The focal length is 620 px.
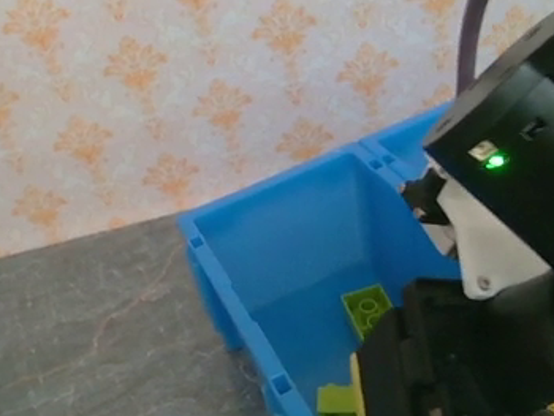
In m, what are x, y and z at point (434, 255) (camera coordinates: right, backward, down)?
(0.104, -0.424, 0.031)

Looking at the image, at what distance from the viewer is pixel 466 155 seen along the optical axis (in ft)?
0.619

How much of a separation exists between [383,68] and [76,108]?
298 mm

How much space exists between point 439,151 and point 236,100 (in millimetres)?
427

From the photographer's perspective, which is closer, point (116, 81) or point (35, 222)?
point (116, 81)

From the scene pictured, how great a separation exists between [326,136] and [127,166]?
0.206 metres

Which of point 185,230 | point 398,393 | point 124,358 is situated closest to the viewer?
point 398,393

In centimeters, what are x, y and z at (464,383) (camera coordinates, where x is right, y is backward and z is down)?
(7.2, -24.7, 6.8)

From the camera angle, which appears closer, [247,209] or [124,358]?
[247,209]

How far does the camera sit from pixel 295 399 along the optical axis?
315 mm

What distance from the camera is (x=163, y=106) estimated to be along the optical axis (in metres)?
0.595

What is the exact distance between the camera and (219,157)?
2.086 feet

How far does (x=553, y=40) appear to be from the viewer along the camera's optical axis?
165mm

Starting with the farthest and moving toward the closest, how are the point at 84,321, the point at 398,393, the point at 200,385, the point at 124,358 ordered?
1. the point at 84,321
2. the point at 124,358
3. the point at 200,385
4. the point at 398,393

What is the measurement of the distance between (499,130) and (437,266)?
25.6 centimetres

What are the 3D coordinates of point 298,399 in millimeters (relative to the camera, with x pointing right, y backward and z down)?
(10, -314, 96)

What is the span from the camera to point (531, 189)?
0.184m

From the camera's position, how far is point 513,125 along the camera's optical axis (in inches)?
7.00

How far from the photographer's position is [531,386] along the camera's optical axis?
23.3 centimetres

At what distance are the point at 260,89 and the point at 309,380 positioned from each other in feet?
0.929

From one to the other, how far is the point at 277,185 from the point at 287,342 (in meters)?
0.122

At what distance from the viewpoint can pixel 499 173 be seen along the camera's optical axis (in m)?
0.186

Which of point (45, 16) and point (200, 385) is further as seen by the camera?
point (45, 16)
